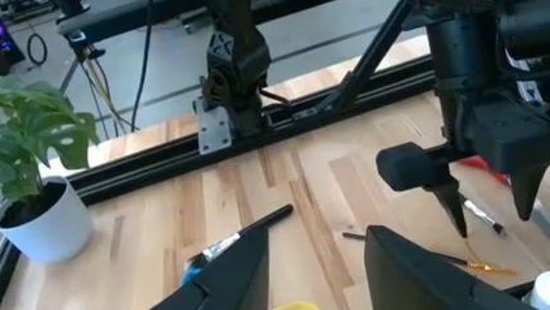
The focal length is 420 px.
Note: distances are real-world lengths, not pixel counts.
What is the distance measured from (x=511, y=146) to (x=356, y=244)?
7.74 inches

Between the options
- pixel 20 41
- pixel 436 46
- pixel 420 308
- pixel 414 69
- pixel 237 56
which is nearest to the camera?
pixel 420 308

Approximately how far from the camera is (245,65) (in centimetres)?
55.2

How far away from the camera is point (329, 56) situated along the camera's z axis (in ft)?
8.937

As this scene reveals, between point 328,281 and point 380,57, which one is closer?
point 328,281

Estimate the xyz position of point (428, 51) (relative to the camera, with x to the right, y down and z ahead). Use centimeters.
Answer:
(26.4, -17.7, 72.3)

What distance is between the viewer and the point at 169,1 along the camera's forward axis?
96.3 cm

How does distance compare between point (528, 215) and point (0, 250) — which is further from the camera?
point (0, 250)

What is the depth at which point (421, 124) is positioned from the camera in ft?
1.897

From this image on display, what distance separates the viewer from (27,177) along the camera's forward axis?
0.455 m

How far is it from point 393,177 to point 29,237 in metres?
0.427

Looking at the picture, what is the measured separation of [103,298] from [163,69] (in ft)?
9.692

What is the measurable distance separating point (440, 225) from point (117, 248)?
39.7 cm

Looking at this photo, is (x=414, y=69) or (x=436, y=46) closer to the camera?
(x=436, y=46)

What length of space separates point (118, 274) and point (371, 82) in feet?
1.480

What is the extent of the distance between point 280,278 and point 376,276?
14.21 inches

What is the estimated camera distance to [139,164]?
66.4 cm

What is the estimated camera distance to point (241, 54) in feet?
1.789

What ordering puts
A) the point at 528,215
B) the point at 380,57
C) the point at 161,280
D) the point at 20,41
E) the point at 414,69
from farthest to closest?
the point at 20,41 → the point at 414,69 → the point at 380,57 → the point at 161,280 → the point at 528,215

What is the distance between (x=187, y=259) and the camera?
496 mm

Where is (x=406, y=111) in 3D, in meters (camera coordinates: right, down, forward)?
(0.191, -0.063, 0.612)

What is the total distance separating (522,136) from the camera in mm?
302

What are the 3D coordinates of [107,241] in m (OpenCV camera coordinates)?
(-0.224, 0.116, 0.561)
